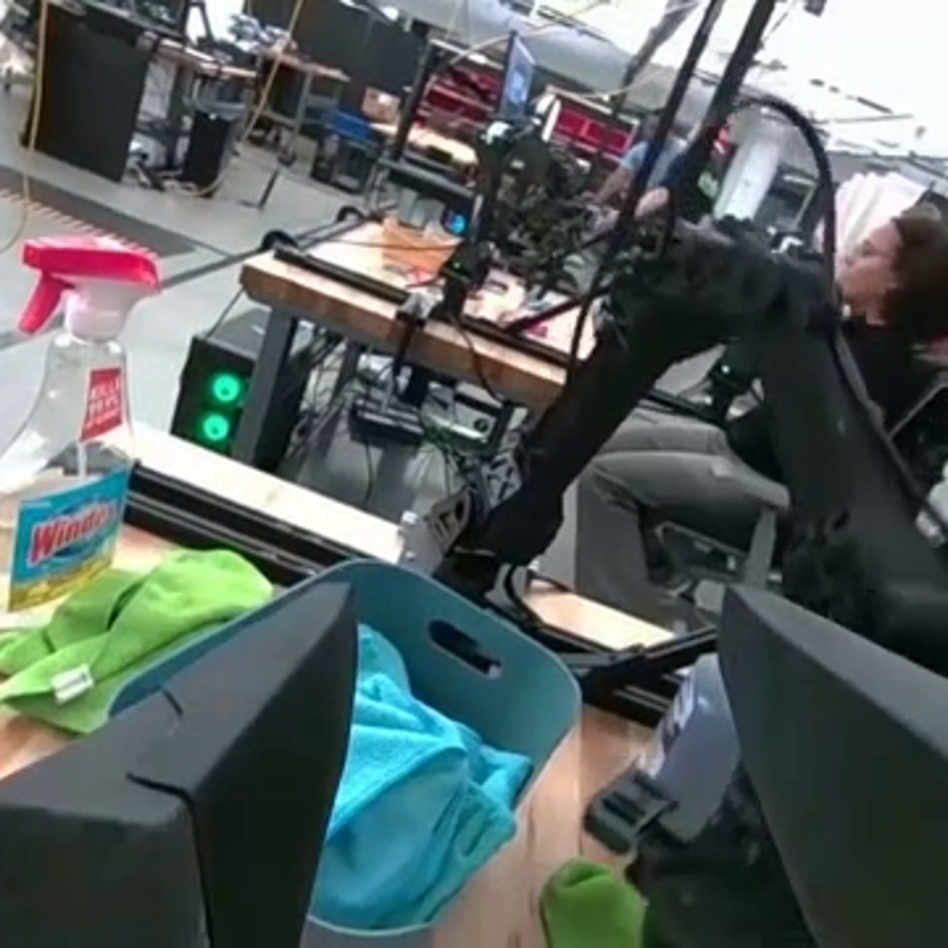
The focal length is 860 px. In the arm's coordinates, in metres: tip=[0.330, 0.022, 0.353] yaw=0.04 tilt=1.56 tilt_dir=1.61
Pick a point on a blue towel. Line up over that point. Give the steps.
Blue towel: at (427, 791)
Where the gripper would land: below the image
Gap right in the image: about 0.047 m
Gap up in the image: about 0.249 m
Image right, in the arm's axes = (cos(yaw), sin(yaw)) = (cos(0.04), sin(0.04)) = (0.999, 0.040)
Image up, in the arm's axes = (-sin(yaw), cos(yaw)) = (-0.040, 0.999)
Move = gap right * image right + gap up * image up = 0.047 * (0.999, 0.040) + 0.249 * (-0.040, 0.999) = (0.037, 0.251) m
Target = tip + move = (0.330, 0.022) + (0.037, 0.251) = (0.367, 0.273) m
Distance to move = sqrt(0.037^2 + 0.251^2) = 0.254 m
Lined up already (within 0.02 m)? 0.254 >= 0.02, so no
